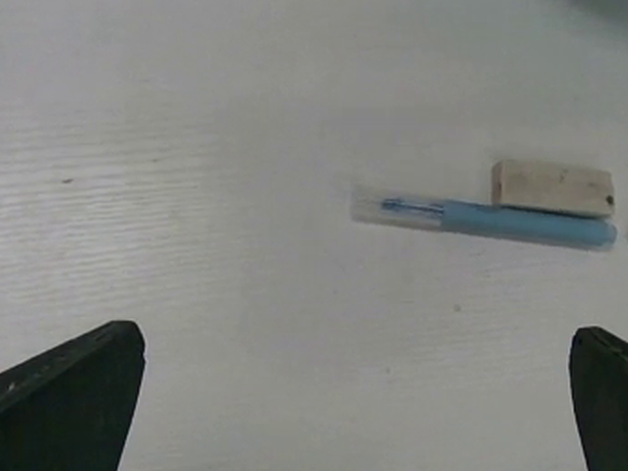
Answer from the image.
<question>Looking at this photo, is the spot at (612, 379) farther from the camera than the spot at (574, 466)? Return a boolean.</question>
<answer>False</answer>
<question>is the spot at (138, 218) further away than 10 centimeters from cam
Return a boolean.</question>
<answer>True</answer>
<question>Camera-to-spot at (283, 357) range? Round it.</question>
<answer>~28 centimeters</answer>
